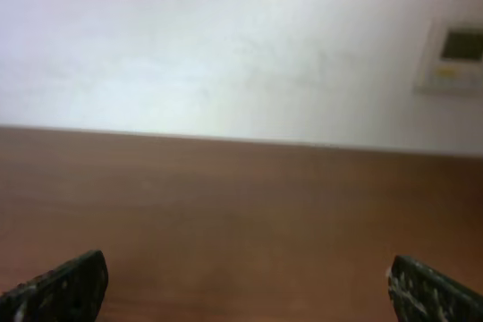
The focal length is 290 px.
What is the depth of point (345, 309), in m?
0.284
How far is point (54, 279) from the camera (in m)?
0.070
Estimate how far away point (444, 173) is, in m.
0.554
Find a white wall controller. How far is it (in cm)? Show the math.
Location: (462, 44)
Edge pixels: (459, 92), (461, 21)
Span in the image = √((461 - 459)² + (92 - 21)²) = 71 px
Actual span ≈ 13.1 cm
Depth = focal length × actual span / span in the image = 290 × 13.1 / 71 = 53.5 cm
